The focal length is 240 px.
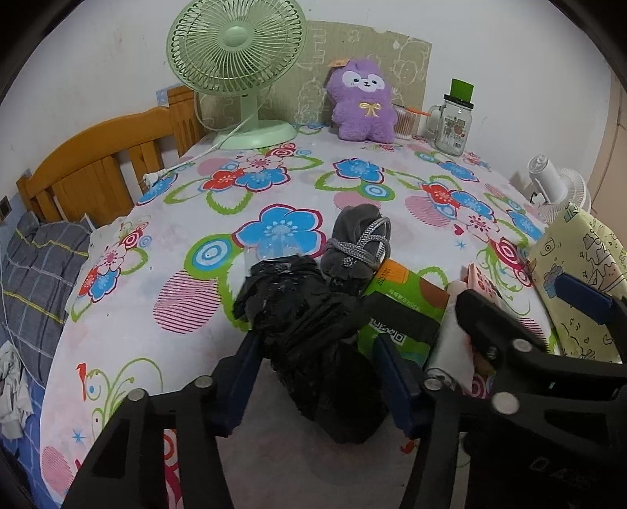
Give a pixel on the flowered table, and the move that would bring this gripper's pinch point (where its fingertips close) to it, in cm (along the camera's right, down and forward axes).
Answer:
(196, 305), offset (-8.8, -1.1, 3.1)

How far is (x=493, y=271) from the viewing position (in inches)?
7.76

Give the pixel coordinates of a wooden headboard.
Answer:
(98, 172)

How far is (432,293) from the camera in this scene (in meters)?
0.145

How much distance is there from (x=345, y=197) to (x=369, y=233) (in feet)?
0.424

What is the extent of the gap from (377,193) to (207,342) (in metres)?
0.247

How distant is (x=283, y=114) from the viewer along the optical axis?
0.493 meters

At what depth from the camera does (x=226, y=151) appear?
0.379 m

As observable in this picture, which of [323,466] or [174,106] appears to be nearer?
[323,466]

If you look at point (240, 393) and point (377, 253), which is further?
point (377, 253)

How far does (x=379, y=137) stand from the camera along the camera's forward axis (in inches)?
16.54

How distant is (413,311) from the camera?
13.6cm

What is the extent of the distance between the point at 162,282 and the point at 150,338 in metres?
0.053

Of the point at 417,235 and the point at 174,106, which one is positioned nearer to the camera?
the point at 417,235

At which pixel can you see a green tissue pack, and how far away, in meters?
[400,309], 0.136 meters

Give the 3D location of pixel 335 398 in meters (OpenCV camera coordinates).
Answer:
(0.008, 0.054, 0.095)

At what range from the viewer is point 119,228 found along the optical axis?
223mm

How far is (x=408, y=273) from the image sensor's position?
0.153 meters

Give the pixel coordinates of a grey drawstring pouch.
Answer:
(353, 243)

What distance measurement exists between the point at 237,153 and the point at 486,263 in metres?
0.405

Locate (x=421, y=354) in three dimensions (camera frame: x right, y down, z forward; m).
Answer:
(0.058, 0.045, 0.119)
